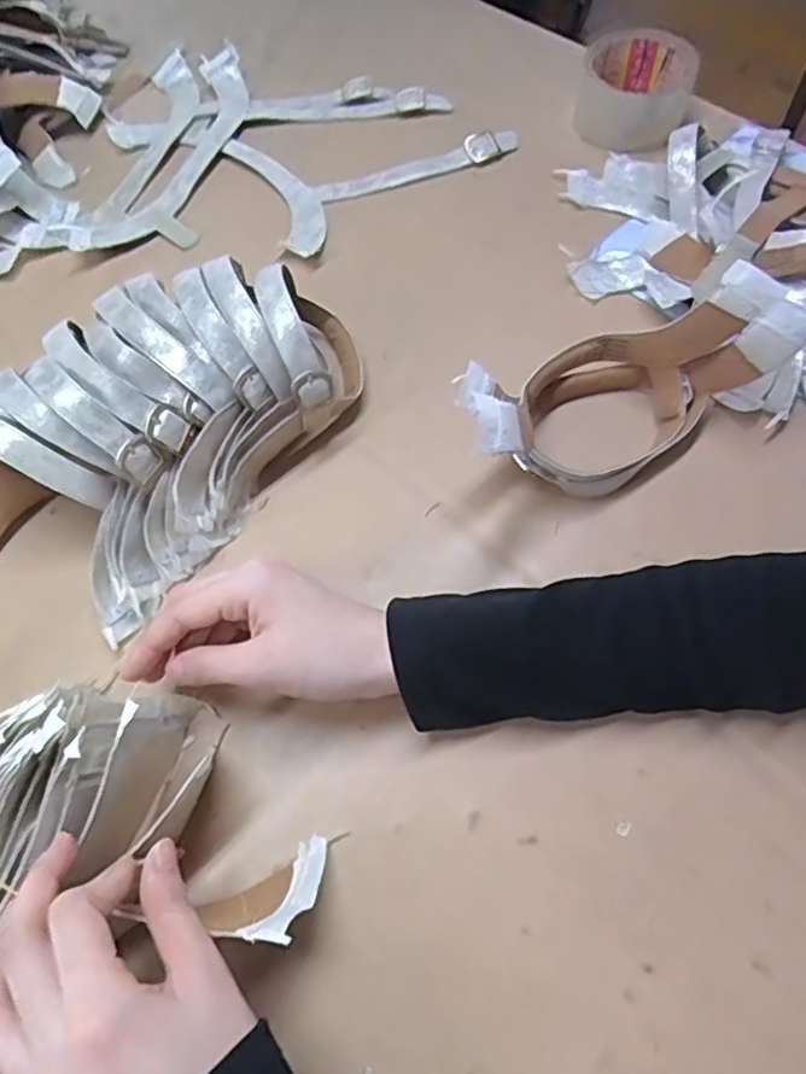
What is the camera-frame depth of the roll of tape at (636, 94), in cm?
58.6
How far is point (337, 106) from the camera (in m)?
0.592
